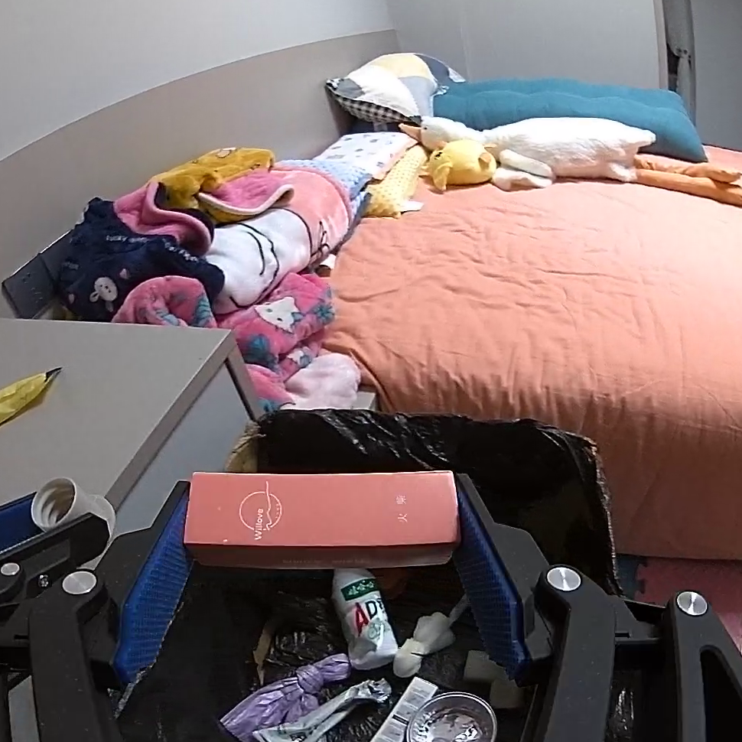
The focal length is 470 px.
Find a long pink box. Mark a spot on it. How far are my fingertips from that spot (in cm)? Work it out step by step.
Where the fingertips would meet: at (326, 498), depth ~ 12.9 cm
Long pink box: at (322, 519), depth ~ 10.5 cm
Forward = object depth - fingertip depth = 10.5 - 12.9 = -2.4 cm
Right of the fingertips ~ -0.1 cm
Down from the fingertips ~ -0.2 cm
Straight-line distance = sqrt(forward**2 + right**2 + down**2) = sqrt((-2.4)**2 + (-0.1)**2 + (-0.2)**2) = 2.4 cm
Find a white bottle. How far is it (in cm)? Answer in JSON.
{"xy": [366, 613], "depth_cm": 42.8}
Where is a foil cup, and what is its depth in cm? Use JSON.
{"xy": [453, 728], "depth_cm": 33.6}
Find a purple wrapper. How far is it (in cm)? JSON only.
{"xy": [291, 694], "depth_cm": 39.7}
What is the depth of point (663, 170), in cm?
107.4
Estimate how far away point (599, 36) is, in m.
1.764
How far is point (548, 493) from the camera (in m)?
0.365
